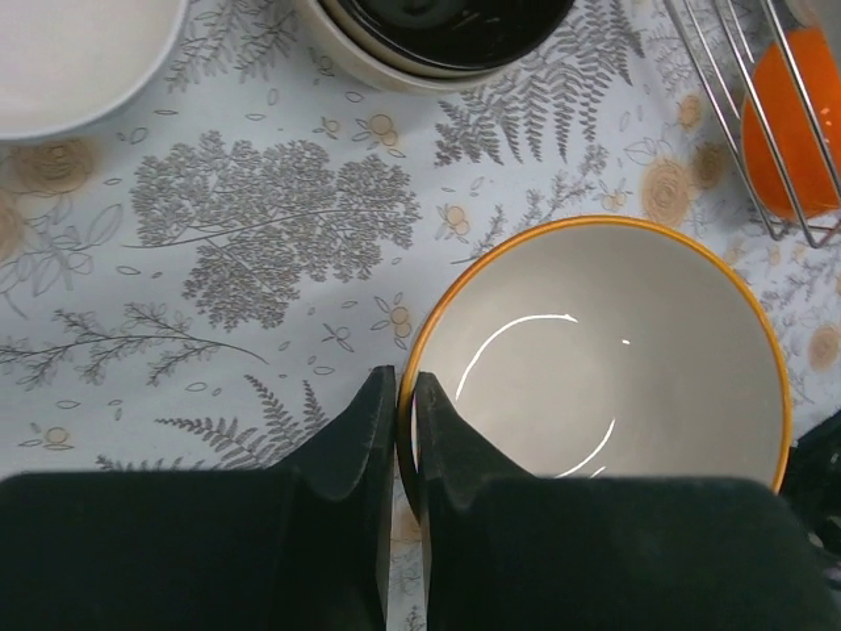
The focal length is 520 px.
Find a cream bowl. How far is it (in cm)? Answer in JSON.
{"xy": [599, 345], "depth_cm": 18.1}
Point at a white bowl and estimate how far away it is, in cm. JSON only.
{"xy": [76, 58], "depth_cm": 20.2}
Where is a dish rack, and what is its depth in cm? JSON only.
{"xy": [714, 71], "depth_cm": 33.0}
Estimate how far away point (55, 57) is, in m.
0.199
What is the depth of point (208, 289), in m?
0.233
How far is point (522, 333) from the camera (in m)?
0.177
